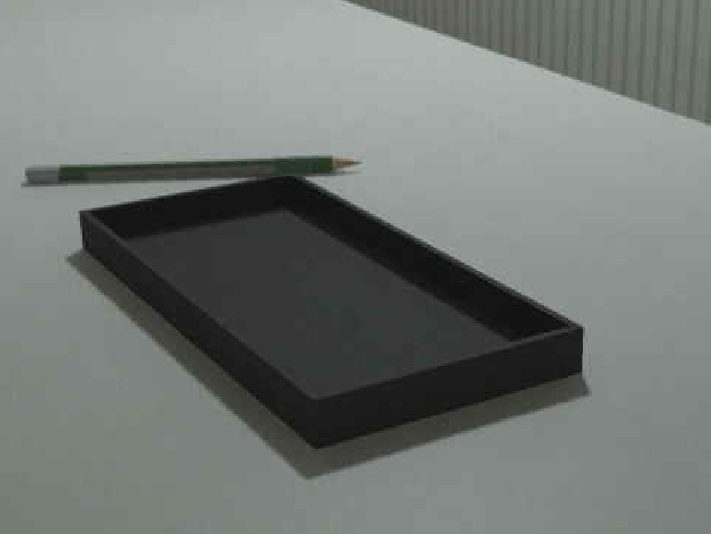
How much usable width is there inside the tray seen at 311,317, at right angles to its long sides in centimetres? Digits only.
8.0
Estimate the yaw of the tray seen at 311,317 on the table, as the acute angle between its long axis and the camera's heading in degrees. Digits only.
29
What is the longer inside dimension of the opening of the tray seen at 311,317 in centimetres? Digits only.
17.2
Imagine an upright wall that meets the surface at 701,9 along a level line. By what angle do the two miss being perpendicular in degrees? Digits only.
90
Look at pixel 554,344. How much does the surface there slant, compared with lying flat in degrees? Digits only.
89
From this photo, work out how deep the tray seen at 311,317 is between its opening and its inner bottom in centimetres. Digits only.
1.2
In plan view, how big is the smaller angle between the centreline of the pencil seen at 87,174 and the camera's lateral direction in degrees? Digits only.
3
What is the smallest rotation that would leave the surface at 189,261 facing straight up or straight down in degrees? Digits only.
0
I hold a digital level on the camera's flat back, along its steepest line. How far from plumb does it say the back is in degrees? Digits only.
21
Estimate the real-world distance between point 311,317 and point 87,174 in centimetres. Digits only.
18.1
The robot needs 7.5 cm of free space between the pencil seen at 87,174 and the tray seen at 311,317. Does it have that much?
nope
